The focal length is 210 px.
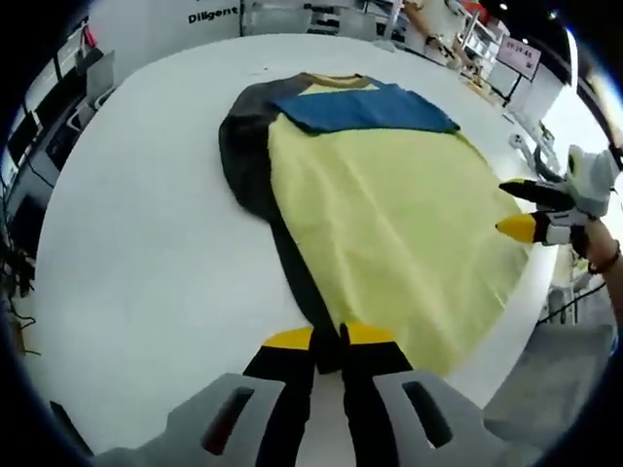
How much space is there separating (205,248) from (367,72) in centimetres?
48.0

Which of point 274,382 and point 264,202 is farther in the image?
point 264,202

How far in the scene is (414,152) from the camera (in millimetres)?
217

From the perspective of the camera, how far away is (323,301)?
129 millimetres

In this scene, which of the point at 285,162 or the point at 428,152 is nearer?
the point at 285,162

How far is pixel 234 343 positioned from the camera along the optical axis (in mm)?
110

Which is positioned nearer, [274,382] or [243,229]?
[274,382]

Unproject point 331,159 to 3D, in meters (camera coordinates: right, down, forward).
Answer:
(0.014, -0.070, 0.185)

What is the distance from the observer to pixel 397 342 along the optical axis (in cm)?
12.1

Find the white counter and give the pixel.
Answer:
(136, 253)

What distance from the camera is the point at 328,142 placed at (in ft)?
0.65

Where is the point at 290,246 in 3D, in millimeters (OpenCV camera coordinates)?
(-18, 9, 144)

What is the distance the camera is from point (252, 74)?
28.0 cm

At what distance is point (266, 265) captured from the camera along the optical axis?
13.6cm

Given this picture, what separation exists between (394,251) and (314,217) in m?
0.07

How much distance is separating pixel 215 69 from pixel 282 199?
40.1 centimetres

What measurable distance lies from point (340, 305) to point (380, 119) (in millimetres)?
236

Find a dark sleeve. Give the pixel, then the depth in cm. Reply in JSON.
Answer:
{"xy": [248, 161], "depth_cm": 16.5}

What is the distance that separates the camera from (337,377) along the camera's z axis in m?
0.11
